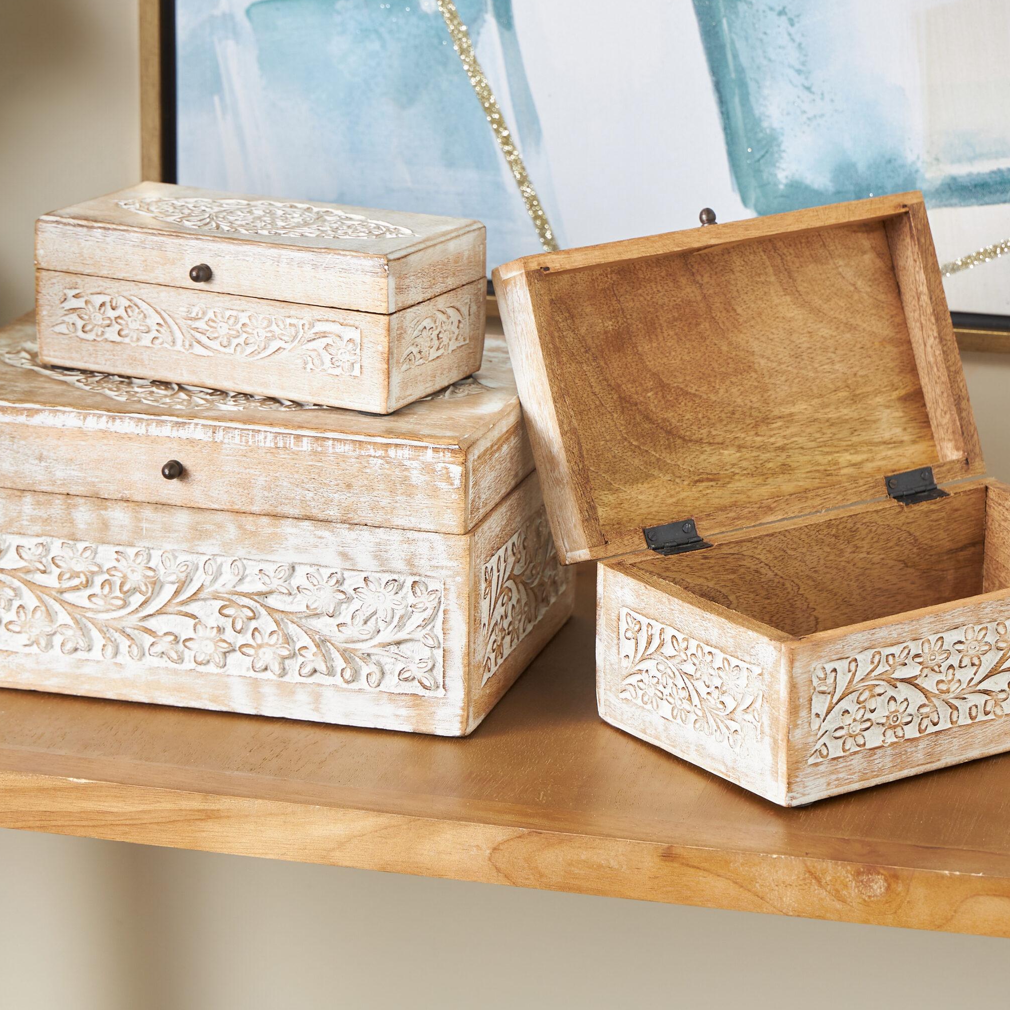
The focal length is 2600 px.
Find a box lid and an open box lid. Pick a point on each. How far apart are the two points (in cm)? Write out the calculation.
Box lid: at (210, 442), depth ≈ 115.7 cm
Open box lid: at (734, 372), depth ≈ 124.1 cm
Offset in the image plane ≈ 24.4 cm
Depth offset = 124.1 − 115.7 = 8.4 cm
Straight-line distance = √(offset in the image plane² + depth offset²) = √(24.4² + 8.4²) = 25.8 cm
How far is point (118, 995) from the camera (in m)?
1.59
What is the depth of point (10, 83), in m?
1.45
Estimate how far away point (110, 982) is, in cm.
159.2
